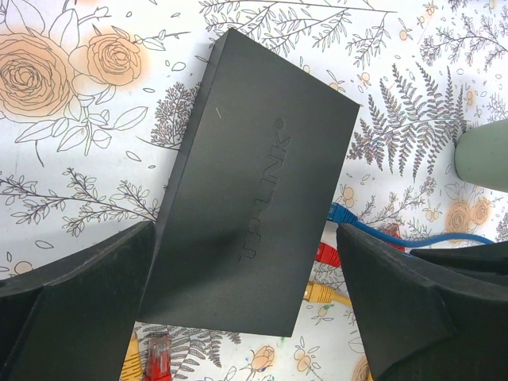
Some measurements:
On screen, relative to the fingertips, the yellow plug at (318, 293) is lower.
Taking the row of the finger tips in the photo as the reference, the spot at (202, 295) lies below it.
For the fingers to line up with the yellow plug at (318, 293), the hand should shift 5.0 centimeters right.
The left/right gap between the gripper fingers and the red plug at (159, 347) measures 5.0 centimeters left.
